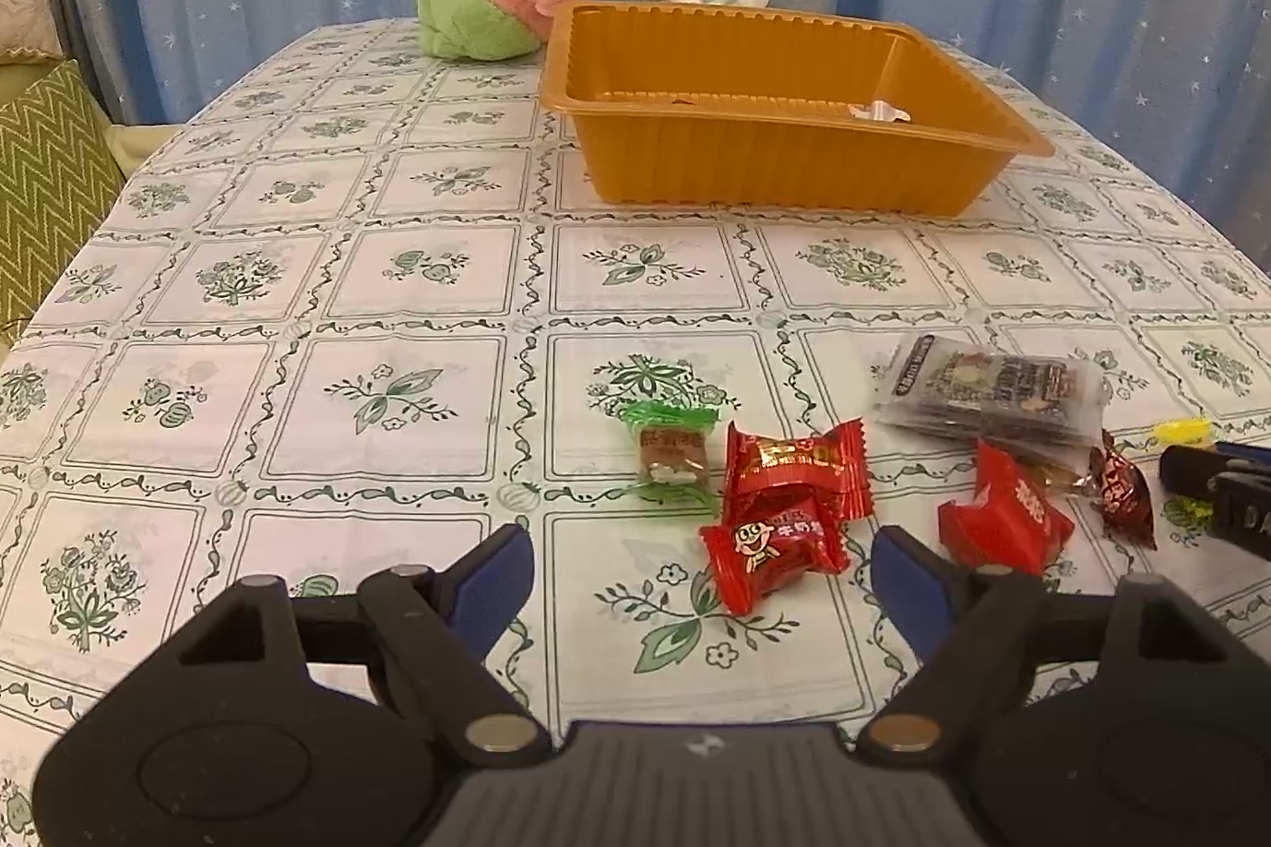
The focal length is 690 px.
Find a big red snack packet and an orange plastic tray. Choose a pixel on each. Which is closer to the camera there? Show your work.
Big red snack packet: pixel (817, 466), depth ≈ 20.6 cm
Orange plastic tray: pixel (689, 112), depth ≈ 29.3 cm
Depths: 20.6 < 29.3
Closer to the camera: big red snack packet
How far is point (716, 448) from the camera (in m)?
0.230
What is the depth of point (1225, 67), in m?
0.728
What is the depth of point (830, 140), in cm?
32.1
